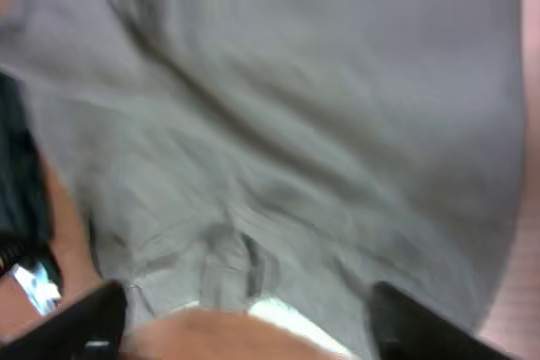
Say the depth of the grey cloth seen at [282, 141]. (in m) Digits only. Answer: 0.266
To get my fingers lined up with the grey cloth seen at [282, 141], which way and how far do I move sideways in m? Digits only. Positive means left. Answer: -0.028
